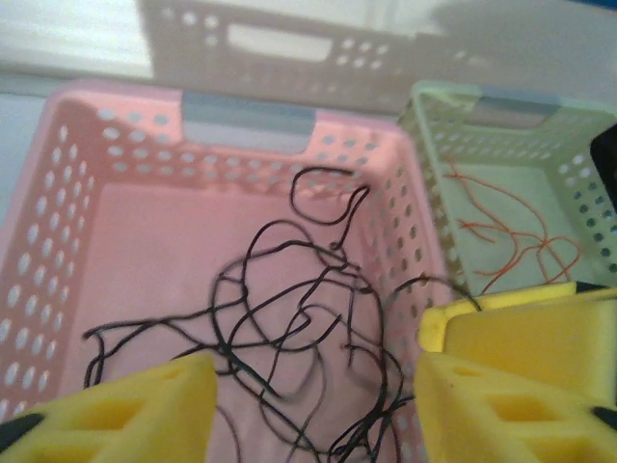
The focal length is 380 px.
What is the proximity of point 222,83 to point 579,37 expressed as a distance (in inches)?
12.70

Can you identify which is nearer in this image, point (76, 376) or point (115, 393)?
point (115, 393)

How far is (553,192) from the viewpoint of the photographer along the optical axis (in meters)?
0.376

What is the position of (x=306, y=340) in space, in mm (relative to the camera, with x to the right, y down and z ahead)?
(-2, 72, 249)

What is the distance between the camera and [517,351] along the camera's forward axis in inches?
3.47

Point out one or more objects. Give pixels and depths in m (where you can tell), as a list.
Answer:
- black cables (289,309)
- green basket (434,145)
- pink basket (58,193): 0.193 m

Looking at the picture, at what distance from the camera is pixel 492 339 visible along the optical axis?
98mm

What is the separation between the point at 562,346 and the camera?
0.255 feet

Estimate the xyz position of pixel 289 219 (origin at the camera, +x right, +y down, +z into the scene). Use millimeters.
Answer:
(-15, -9, 286)

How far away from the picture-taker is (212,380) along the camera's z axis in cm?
9.7

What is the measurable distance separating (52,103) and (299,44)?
0.194 m

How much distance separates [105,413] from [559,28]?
41.7cm

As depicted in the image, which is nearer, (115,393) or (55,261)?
(115,393)

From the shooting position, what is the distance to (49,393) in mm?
188

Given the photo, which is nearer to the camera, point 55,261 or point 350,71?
point 55,261

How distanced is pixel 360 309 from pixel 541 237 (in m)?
0.199

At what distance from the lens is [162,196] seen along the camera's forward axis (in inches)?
10.58

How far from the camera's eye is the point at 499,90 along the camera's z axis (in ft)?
0.972
